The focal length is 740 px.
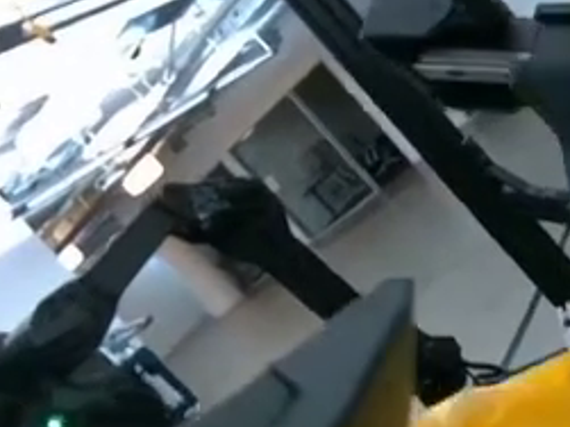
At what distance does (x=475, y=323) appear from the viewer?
11.310 feet

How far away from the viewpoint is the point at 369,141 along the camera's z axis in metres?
5.357

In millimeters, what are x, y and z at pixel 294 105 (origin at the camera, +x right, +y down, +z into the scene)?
(85, -783, 5390)

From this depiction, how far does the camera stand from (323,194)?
5.364 meters

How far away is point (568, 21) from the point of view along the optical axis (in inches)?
6.72

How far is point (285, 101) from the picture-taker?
536.9 centimetres

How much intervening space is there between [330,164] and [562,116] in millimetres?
5222

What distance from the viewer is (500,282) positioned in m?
3.576

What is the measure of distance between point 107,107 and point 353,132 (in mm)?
1657

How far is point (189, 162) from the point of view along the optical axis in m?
5.328

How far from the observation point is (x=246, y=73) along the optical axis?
5.328 m

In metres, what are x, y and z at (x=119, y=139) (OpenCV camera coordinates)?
(-1.057, -0.496, 5.164)

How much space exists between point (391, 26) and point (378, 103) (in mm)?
476

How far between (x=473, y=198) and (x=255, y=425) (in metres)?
0.628

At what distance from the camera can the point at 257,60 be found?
17.437 feet

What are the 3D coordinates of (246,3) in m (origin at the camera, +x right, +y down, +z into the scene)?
(-0.251, -1.480, 5.263)
